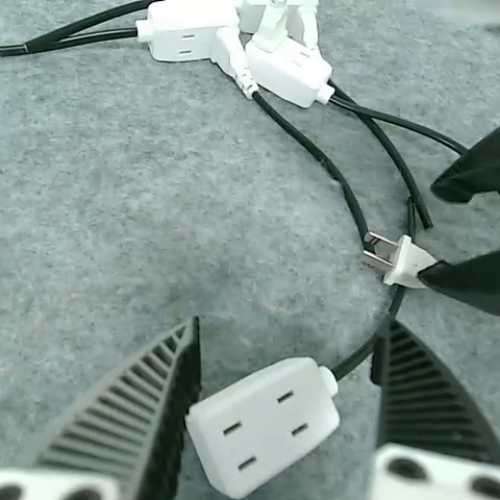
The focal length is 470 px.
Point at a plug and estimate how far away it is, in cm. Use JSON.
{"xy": [400, 259], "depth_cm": 18.2}
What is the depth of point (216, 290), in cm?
16.8
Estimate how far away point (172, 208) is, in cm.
17.3
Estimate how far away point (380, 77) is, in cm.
21.5
